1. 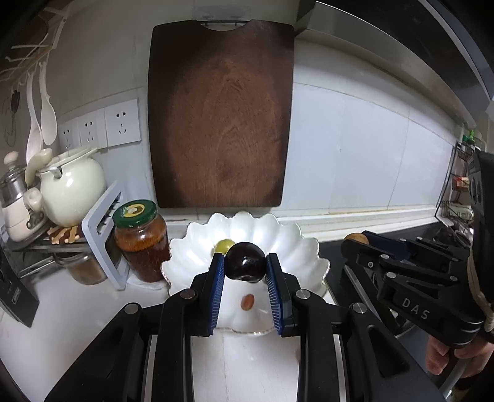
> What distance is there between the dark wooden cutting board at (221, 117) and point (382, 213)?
Around 54.7 cm.
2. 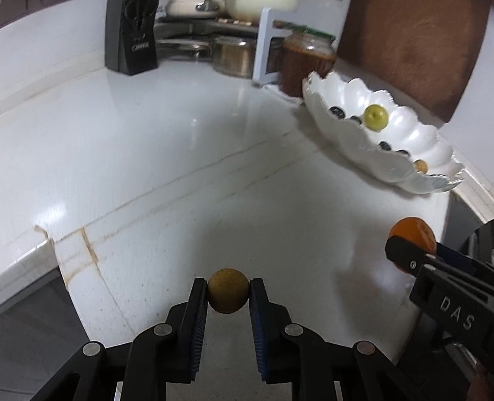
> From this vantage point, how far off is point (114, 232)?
Around 17.8 cm.
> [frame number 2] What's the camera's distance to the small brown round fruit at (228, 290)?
Around 10.5 cm.
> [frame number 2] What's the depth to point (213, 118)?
Around 32.7 cm.
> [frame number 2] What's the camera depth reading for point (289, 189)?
Around 24.4 cm.
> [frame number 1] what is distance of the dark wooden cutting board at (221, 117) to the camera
Around 30.8 cm.
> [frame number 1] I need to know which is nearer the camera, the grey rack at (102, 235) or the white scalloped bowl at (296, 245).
The grey rack.
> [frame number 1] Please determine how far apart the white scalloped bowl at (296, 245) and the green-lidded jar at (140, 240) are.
Around 29.7 cm.
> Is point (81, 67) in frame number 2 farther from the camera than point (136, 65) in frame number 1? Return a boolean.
True
